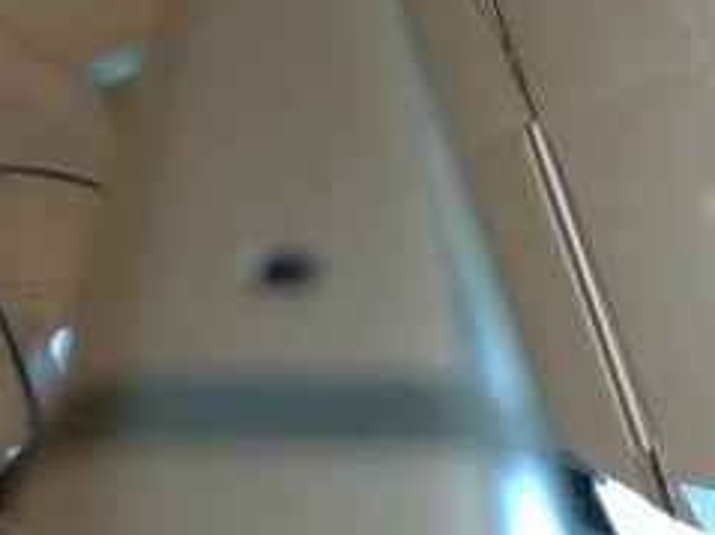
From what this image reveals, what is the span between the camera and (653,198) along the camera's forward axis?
1100 mm

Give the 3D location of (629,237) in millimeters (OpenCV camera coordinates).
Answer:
(297, -30, 1101)

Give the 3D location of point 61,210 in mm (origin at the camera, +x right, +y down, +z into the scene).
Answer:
(-253, -48, 819)

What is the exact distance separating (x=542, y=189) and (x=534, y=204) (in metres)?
0.019

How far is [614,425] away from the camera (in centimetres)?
109.7

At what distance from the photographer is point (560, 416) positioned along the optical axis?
43.35 inches

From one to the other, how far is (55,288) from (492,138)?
555 millimetres

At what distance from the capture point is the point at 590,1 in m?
1.110

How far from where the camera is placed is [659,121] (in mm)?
1101

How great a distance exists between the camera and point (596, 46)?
1.109 m

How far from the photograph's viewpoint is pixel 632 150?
1103 mm

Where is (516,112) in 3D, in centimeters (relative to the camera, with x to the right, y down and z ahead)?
(17.2, -16.9, 111.3)

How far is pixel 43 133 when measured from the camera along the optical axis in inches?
33.49

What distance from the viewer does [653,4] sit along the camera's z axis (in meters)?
1.104
